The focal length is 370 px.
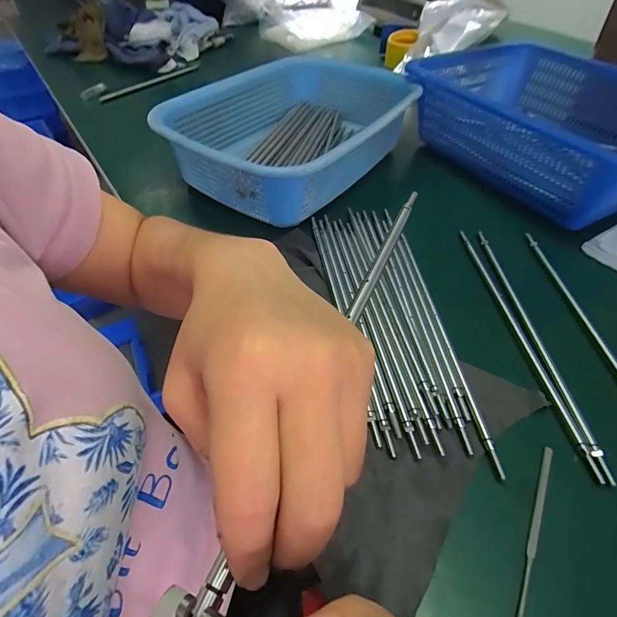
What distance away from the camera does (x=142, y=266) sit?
25.3 centimetres

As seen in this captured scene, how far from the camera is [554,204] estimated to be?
44.5 cm

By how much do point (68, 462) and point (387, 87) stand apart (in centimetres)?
57.5

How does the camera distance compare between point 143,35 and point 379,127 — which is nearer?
point 379,127

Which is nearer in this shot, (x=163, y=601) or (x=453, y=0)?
(x=163, y=601)

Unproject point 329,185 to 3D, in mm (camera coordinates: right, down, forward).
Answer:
(24, -146, 442)

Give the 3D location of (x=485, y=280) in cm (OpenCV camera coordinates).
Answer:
(18.1, -2.8, 38.1)

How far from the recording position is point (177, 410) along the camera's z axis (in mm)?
137

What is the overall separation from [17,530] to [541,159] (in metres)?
0.541

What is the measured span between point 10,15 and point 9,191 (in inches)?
44.36

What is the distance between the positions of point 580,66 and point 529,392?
1.676 ft

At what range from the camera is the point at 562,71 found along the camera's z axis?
549 millimetres

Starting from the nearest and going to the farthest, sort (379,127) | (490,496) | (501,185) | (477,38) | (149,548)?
(149,548) → (490,496) → (379,127) → (501,185) → (477,38)

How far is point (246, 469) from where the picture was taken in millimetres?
98

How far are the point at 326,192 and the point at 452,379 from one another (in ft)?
0.870

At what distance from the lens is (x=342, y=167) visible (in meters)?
0.436

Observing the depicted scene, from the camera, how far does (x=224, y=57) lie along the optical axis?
833mm

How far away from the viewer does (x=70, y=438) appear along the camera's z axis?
0.533 ft

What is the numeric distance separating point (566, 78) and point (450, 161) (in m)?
0.211

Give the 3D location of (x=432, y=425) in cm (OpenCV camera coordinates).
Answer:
(9.2, 8.7, 27.6)

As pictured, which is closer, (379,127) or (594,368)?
(594,368)

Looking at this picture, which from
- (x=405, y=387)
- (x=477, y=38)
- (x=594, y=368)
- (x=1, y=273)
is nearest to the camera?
(x=1, y=273)

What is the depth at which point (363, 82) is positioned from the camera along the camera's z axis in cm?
54.8
